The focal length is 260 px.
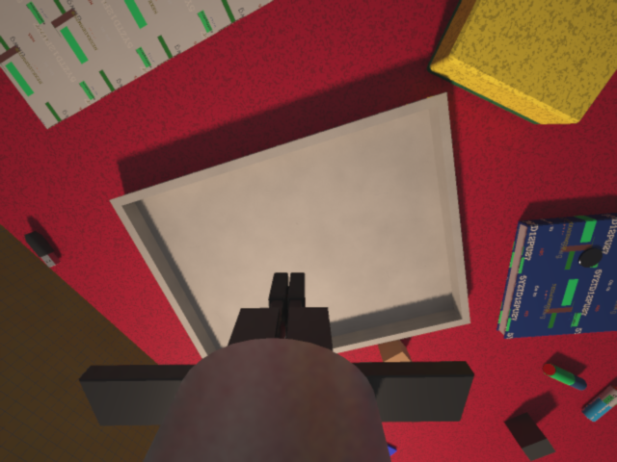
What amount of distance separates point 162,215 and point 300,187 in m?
0.132

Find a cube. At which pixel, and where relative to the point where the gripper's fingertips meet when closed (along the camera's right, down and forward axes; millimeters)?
[393,351], offset (102, 99, 143)

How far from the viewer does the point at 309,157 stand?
229 millimetres

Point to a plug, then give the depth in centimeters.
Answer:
[41,248], 25.3 centimeters

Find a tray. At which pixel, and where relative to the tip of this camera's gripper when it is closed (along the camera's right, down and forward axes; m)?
[319, 224], offset (0.021, -0.038, 0.107)

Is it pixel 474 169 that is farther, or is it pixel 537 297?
pixel 537 297

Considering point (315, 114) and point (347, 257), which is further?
point (347, 257)

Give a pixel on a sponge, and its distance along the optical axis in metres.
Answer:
(530, 55), 0.171 metres

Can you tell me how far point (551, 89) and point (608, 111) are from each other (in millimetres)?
92

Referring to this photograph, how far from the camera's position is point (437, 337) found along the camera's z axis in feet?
0.994

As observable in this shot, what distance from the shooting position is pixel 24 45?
0.665ft

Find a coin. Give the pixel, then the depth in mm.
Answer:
[590, 257], 249 mm

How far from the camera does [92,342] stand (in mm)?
527

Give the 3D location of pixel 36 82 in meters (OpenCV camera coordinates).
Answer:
(-0.217, -0.119, 0.212)

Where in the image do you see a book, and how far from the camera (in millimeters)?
(559, 279), 260 millimeters

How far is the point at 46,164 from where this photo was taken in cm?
23.5

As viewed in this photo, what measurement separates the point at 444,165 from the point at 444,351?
223mm

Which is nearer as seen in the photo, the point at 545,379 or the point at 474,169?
the point at 474,169

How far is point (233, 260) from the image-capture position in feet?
0.870

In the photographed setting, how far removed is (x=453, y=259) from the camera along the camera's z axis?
0.249 m

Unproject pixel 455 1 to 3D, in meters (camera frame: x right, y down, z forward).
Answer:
(0.106, -0.166, 0.192)

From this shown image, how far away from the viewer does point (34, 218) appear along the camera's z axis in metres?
0.254

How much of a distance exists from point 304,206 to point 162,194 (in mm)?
129
